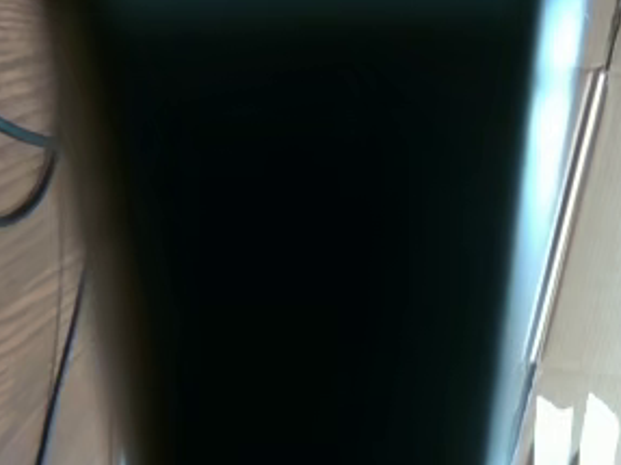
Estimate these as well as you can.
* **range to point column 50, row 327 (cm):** 41.4
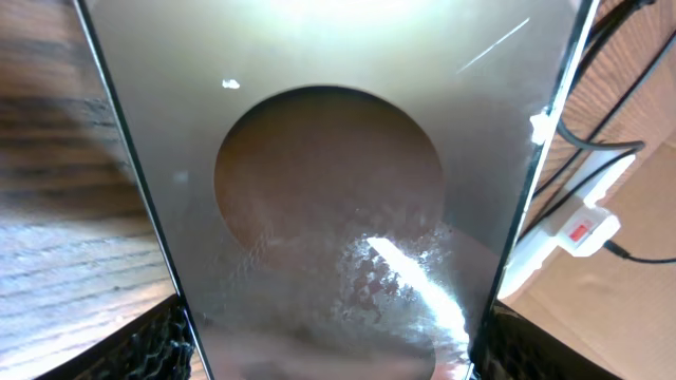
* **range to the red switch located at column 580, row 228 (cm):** 33.6
